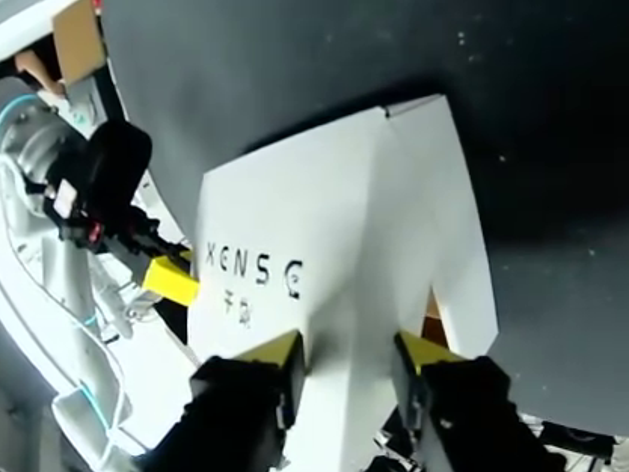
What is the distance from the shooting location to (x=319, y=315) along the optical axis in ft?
0.39

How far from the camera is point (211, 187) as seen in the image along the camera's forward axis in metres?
0.24

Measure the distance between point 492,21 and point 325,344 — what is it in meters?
0.14

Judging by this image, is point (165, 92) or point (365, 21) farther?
point (165, 92)

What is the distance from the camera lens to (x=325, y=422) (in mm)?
113

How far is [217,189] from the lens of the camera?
0.753ft

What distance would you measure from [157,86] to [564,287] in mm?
479

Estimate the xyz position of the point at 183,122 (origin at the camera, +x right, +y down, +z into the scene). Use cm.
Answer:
(-16.5, -13.5, 35.0)

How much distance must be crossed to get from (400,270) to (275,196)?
7.4 centimetres

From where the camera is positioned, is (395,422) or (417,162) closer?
(417,162)

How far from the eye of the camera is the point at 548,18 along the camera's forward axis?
64 mm

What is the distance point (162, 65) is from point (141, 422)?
3773mm

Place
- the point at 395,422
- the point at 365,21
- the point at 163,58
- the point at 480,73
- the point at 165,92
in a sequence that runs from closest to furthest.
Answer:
the point at 480,73 → the point at 365,21 → the point at 163,58 → the point at 165,92 → the point at 395,422

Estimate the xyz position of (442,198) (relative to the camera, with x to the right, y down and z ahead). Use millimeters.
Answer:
(50, -14, 117)

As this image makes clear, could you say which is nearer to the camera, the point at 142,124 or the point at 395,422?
the point at 142,124

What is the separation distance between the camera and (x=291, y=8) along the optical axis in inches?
5.52

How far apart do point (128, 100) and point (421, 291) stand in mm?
699

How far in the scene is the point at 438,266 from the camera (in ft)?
0.39

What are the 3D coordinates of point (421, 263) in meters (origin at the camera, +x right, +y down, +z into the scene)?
(0.040, 0.011, 0.113)

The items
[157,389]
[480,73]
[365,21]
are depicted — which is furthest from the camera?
[157,389]

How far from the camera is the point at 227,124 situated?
26.5cm

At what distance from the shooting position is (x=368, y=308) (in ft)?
0.35

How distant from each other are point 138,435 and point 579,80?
406.9 cm
